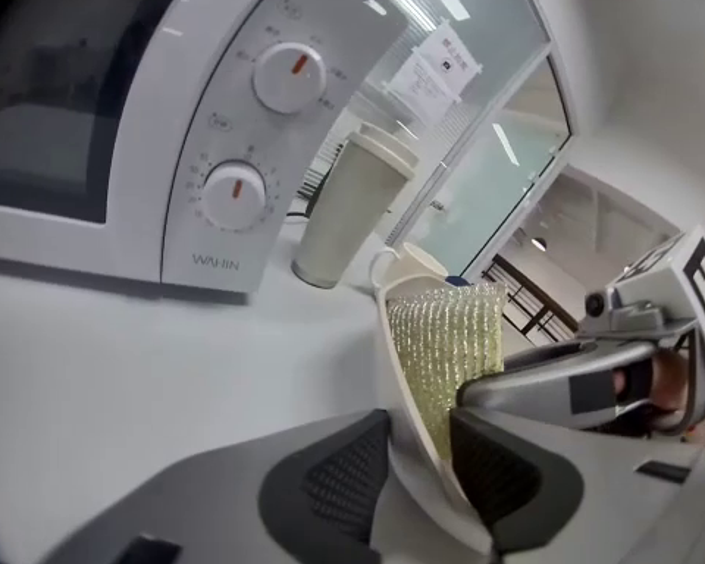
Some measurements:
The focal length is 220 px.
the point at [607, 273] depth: 235 centimeters
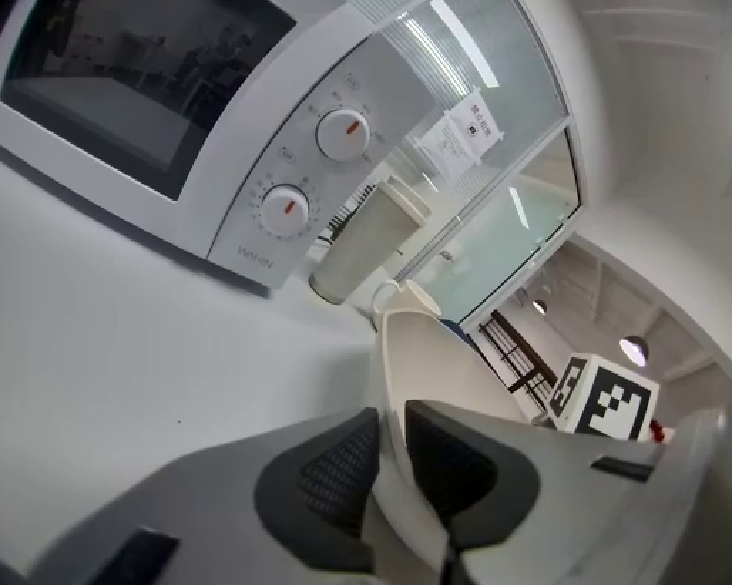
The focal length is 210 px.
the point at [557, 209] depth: 150 centimeters
